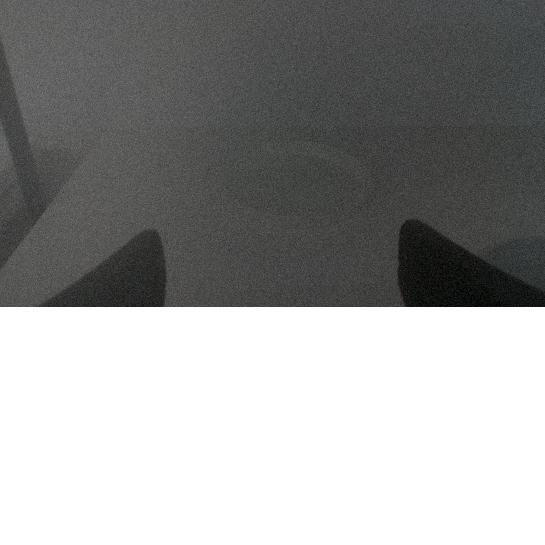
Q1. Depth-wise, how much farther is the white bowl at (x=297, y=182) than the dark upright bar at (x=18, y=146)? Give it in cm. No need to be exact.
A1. 9 cm

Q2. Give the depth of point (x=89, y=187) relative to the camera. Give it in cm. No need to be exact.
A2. 47 cm

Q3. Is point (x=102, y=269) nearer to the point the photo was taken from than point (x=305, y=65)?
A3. yep

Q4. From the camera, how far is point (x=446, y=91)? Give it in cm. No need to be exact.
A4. 64 cm

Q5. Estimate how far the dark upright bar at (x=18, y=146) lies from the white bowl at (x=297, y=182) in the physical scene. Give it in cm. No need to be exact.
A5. 31 cm

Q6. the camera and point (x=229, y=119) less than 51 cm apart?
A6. nope

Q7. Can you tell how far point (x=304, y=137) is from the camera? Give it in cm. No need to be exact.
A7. 63 cm

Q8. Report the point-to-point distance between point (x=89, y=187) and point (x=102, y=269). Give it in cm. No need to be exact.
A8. 43 cm

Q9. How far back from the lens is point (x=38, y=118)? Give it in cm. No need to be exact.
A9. 64 cm

